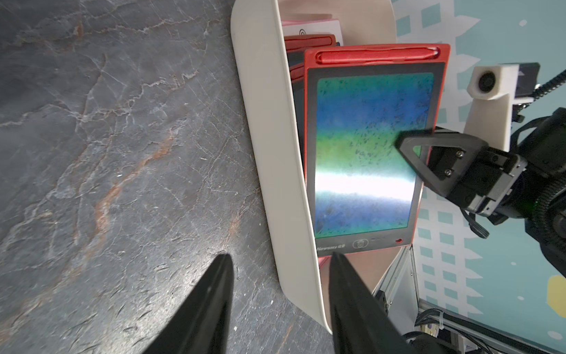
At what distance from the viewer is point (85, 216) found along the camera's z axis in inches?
5.95

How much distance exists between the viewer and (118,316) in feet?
0.539

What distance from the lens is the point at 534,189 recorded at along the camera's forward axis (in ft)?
0.912

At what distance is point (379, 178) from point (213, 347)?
0.233 meters

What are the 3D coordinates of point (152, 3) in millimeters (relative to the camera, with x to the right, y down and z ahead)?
(-108, -134, 182)

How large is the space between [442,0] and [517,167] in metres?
0.351

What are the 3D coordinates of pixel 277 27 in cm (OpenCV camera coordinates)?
(-0.4, -10.4, 16.9)

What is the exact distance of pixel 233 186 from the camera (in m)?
0.238

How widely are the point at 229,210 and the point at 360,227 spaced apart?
15.5 cm

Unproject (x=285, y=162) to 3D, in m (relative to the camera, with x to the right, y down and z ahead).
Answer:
(0.002, -0.012, 0.200)

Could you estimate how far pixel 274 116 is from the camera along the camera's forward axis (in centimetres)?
19.7

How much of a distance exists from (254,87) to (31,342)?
0.223m

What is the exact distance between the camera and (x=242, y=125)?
0.247 m

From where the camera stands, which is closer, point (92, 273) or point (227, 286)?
point (227, 286)

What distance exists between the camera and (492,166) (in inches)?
10.09

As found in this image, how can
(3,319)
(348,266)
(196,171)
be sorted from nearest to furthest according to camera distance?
1. (348,266)
2. (3,319)
3. (196,171)

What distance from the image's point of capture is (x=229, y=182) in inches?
9.22

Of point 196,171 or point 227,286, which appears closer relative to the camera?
point 227,286

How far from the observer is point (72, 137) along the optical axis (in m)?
0.146

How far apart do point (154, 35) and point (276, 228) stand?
0.197 metres

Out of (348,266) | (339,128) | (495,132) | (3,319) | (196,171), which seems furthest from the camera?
(495,132)

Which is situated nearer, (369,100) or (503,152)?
(369,100)

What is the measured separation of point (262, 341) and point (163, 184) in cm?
19.6
